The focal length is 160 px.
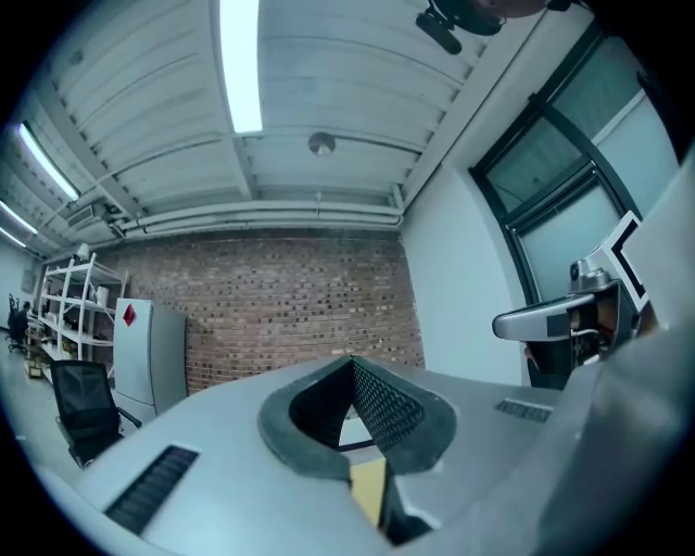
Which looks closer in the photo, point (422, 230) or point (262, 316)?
point (262, 316)

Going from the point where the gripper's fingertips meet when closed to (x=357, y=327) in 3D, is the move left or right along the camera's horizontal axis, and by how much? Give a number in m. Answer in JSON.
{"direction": "right", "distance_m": 0.078}

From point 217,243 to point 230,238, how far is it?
0.166m

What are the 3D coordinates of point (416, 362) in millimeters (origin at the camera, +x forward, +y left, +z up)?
(1635, -747, -955)

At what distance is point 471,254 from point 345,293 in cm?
122.0

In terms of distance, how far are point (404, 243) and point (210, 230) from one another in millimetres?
2419

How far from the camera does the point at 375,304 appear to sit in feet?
5.742

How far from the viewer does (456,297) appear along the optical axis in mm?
1274

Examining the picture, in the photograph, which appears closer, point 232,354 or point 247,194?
point 232,354

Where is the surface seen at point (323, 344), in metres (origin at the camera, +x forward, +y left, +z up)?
(1.506, 0.255, -0.659)

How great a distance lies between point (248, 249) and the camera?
1.625 meters

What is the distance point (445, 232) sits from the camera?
4.462 feet

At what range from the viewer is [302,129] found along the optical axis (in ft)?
3.481

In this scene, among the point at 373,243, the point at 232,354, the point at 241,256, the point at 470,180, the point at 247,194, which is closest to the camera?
the point at 470,180

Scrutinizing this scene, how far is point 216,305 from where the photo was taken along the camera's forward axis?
1368 millimetres

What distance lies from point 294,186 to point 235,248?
3.145 ft

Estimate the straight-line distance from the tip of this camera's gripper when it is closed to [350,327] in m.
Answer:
1.576

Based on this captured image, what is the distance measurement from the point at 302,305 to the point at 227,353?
0.876 m

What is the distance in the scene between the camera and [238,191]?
5.096ft

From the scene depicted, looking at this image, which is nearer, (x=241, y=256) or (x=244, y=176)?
(x=244, y=176)

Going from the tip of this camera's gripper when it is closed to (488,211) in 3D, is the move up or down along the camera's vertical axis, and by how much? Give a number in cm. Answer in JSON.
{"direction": "up", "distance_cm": 58.5}

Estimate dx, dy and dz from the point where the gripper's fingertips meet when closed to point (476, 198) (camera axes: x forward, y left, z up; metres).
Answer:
(0.950, -1.019, 0.692)

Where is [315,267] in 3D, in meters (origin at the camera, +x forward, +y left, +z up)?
(1.734, 0.364, 0.098)

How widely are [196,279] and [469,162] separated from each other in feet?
9.781

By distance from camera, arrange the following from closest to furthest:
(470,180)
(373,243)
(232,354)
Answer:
(470,180) < (232,354) < (373,243)

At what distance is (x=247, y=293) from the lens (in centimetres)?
148.2

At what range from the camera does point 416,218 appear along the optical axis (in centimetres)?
176.6
